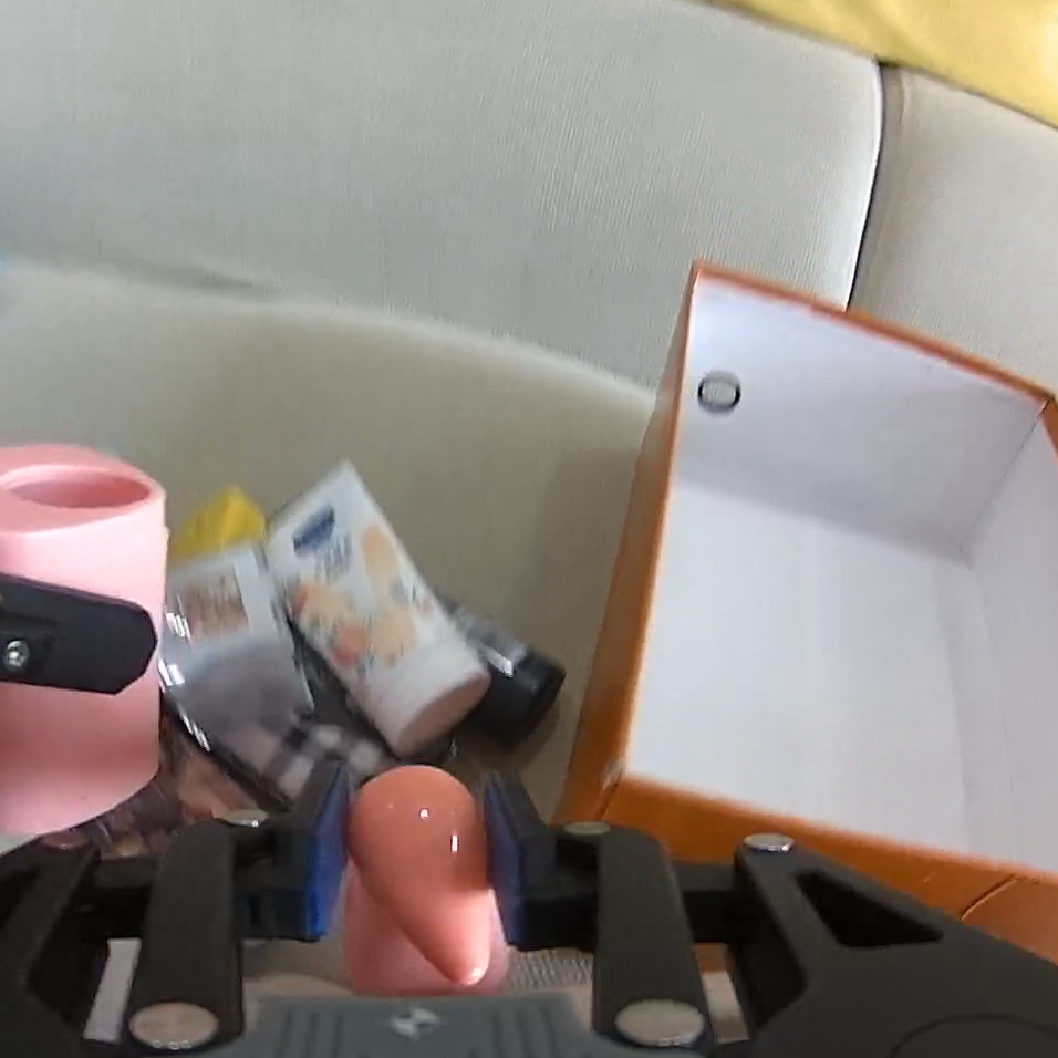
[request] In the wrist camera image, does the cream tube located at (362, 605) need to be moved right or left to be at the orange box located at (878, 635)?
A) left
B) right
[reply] B) right
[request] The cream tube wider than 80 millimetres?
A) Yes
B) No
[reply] B) No
